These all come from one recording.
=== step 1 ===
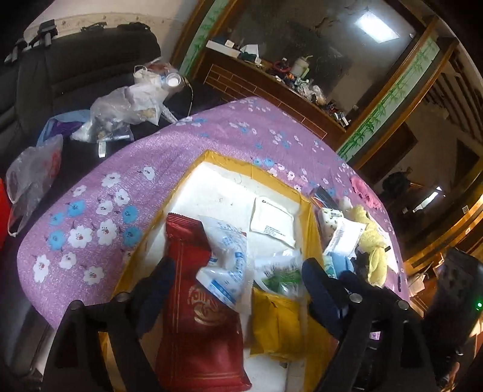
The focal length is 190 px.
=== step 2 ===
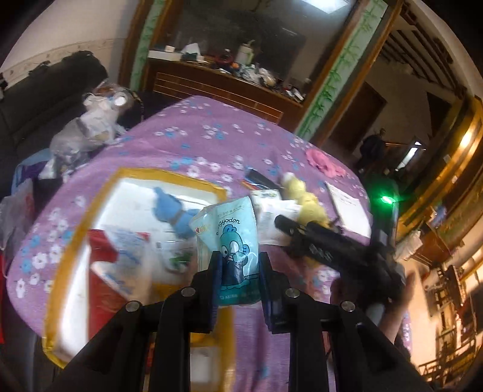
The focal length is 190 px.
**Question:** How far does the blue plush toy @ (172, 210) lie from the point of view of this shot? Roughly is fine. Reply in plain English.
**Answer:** Looking through the camera, the blue plush toy @ (172, 210) is about 24 centimetres away.

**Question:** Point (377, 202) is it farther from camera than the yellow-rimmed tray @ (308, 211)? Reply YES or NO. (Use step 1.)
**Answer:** YES

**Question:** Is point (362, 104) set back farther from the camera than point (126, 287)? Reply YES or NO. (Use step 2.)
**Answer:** YES

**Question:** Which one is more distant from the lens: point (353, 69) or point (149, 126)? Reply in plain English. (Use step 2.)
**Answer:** Given point (353, 69) and point (149, 126), the farther one from the lens is point (353, 69).

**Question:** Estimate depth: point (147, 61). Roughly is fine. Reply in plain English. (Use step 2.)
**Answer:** Measured from the camera, point (147, 61) is 93 centimetres away.

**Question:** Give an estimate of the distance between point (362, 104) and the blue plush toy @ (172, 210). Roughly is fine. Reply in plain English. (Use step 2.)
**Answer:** Between point (362, 104) and the blue plush toy @ (172, 210), the distance is 479 centimetres.

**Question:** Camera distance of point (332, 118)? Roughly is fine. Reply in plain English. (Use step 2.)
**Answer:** The depth of point (332, 118) is 115 centimetres.

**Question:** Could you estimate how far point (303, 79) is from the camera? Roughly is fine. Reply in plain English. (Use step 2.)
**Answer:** Relative to the camera, point (303, 79) sits at a depth of 108 centimetres.

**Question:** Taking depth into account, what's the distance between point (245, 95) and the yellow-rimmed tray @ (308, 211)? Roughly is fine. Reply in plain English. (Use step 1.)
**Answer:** Going straight from point (245, 95) to the yellow-rimmed tray @ (308, 211) covers 115 centimetres.

